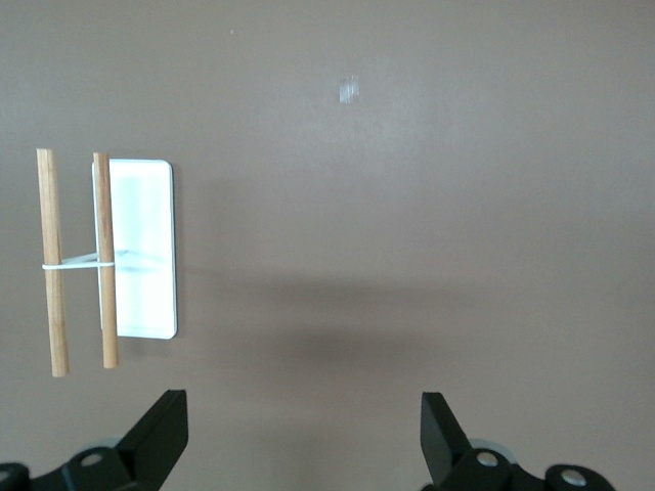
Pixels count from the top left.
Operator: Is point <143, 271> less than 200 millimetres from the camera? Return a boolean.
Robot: false
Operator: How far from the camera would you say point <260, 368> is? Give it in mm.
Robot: 547 millimetres
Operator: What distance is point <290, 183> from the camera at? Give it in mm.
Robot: 506 millimetres
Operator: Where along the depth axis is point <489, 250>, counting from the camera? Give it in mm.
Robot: 499 millimetres
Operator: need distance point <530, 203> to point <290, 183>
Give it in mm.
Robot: 300 millimetres
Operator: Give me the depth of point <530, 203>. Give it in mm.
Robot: 486 millimetres
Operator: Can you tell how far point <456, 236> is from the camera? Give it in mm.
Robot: 499 millimetres
